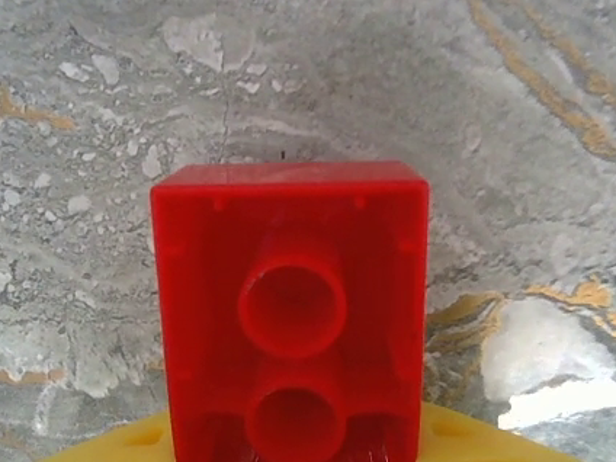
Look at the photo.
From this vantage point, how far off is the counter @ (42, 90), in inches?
I'd estimate 3.7 inches.

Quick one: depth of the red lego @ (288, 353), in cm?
Maybe 6.6 centimeters.

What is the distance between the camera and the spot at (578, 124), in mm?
The camera is 87 millimeters from the spot at (578, 124).

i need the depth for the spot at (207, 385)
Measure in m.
It's about 0.071 meters away.

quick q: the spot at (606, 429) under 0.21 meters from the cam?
yes

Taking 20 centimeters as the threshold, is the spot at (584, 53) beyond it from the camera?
no

